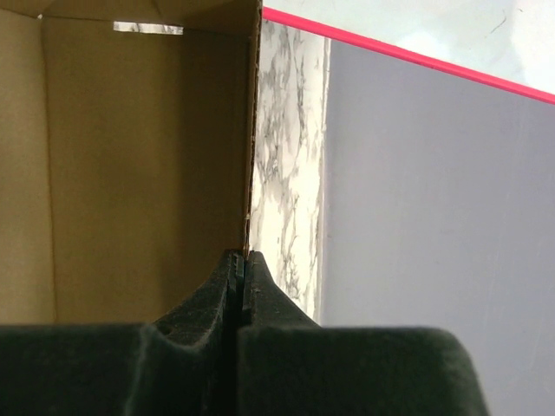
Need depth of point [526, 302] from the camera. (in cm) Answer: 49.8 centimeters
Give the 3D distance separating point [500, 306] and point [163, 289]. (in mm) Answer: 496 millimeters
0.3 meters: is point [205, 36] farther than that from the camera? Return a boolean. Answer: False
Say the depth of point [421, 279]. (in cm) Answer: 55.5 centimeters
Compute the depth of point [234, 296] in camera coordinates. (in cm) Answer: 9.8 centimeters
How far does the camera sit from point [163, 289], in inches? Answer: 7.0 inches
